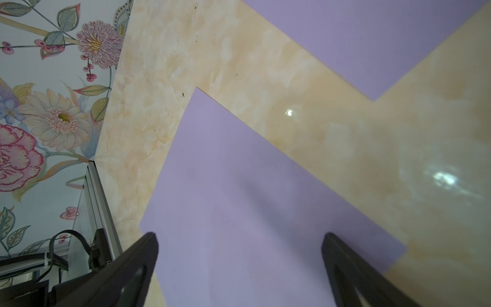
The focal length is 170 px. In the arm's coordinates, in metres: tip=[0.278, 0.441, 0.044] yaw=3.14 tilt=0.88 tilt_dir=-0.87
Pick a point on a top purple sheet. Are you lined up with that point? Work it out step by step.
Top purple sheet: at (372, 39)
Going straight down, the gripper lands at: (269, 232)
Offset right in the image ≈ 0.068 m
Offset up in the image ≈ 0.105 m
Image right, in the arm's axes = (cos(yaw), sin(yaw)) = (cos(3.14), sin(3.14)) = (-1.000, 0.002)
Image up, in the arm's axes = (-sin(yaw), cos(yaw)) = (-0.002, -1.000)
Move = offset right × image right + offset up × image up = 0.068 × (-1.000, 0.002) + 0.105 × (-0.002, -1.000) = (-0.068, -0.105) m
New position = tip + move = (0.278, 0.441) + (-0.068, -0.105) = (0.210, 0.336) m
Distance to move = √((-0.068)² + (-0.105)²) = 0.125 m
Lined up (within 0.02 m)? 0.125 ≥ 0.02, so no
